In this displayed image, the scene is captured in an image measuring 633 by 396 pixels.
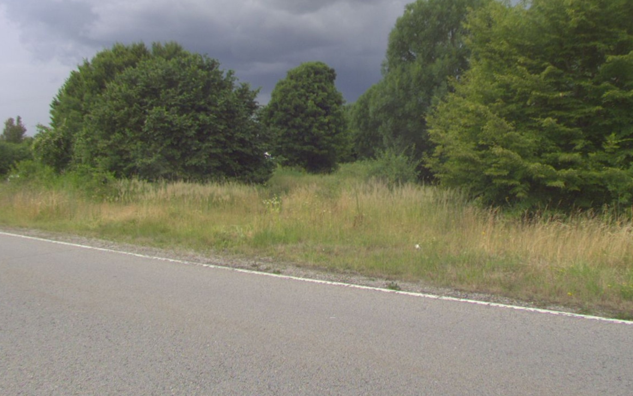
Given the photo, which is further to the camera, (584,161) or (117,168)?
(117,168)

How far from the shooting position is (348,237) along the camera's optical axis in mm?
10994

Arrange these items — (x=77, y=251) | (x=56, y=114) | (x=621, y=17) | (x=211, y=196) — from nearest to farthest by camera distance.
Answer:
(x=77, y=251) < (x=621, y=17) < (x=211, y=196) < (x=56, y=114)

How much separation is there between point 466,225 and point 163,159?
15116mm

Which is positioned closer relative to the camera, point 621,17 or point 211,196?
point 621,17

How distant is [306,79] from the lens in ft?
159

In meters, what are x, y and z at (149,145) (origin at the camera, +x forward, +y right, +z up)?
(22.92, -7.06, 2.17)

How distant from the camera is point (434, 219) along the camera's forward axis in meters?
12.4

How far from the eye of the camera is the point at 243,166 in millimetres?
25772

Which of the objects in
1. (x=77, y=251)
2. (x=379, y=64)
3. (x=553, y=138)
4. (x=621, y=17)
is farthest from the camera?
(x=379, y=64)

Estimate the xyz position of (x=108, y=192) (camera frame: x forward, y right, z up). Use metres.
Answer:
(20.54, -7.85, 0.20)

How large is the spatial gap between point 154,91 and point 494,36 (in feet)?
51.6

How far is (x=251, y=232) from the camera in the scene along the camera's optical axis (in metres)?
11.9

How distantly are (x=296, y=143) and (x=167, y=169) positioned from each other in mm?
25999

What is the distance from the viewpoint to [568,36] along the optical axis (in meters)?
11.7

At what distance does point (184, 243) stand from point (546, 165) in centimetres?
773

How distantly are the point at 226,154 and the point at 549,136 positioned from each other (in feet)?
50.8

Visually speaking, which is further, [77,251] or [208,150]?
[208,150]

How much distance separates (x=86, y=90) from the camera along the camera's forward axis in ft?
102

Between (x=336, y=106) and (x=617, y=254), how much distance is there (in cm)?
4294

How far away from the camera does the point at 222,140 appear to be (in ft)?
77.1

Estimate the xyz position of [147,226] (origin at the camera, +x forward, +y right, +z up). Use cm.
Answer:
(1208, -373, -61)

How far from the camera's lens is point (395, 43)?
24.0 metres
